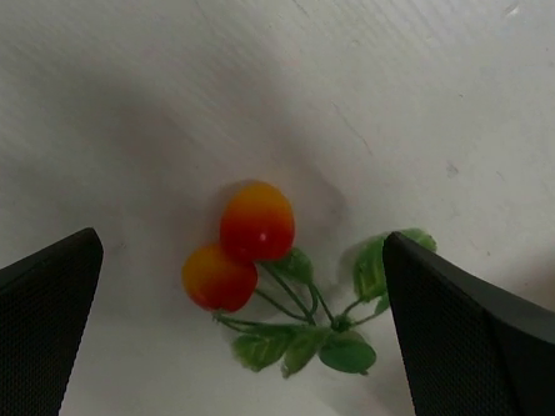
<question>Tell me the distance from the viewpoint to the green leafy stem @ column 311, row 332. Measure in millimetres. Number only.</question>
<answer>187</answer>
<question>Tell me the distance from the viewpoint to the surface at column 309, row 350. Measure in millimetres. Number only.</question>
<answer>189</answer>
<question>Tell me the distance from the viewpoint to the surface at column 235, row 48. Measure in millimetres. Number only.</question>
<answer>142</answer>
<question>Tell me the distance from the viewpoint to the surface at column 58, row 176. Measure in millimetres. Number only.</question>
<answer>157</answer>
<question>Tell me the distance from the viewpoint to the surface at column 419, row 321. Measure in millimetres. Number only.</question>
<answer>116</answer>
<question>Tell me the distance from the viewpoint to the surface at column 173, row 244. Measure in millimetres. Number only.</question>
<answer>173</answer>
